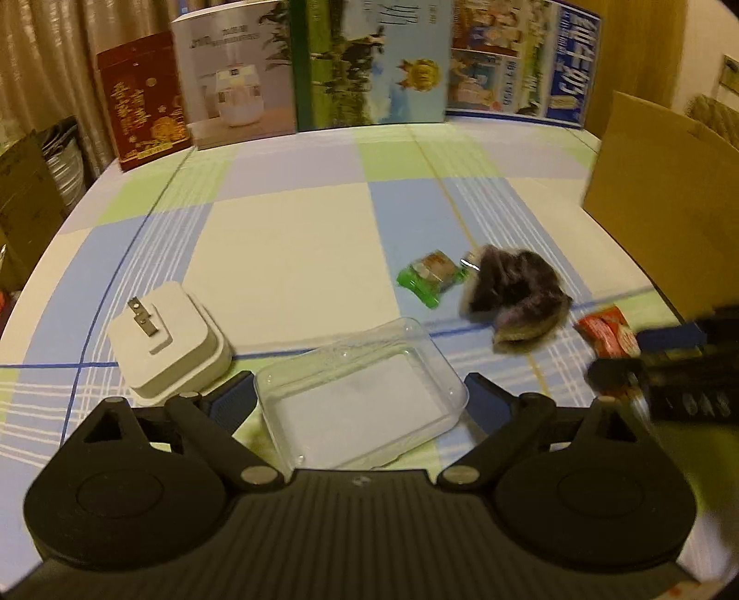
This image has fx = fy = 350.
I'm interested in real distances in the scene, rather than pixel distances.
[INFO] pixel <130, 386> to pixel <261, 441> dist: 7.5 centimetres
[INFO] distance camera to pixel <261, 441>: 15.5 centimetres
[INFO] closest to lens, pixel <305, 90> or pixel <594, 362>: Pixel <594, 362>
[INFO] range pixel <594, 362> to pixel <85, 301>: 36.4 centimetres
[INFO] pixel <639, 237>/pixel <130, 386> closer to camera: Pixel <130, 386>
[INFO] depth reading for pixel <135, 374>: 14.8 centimetres
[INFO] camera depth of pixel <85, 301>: 21.4 centimetres
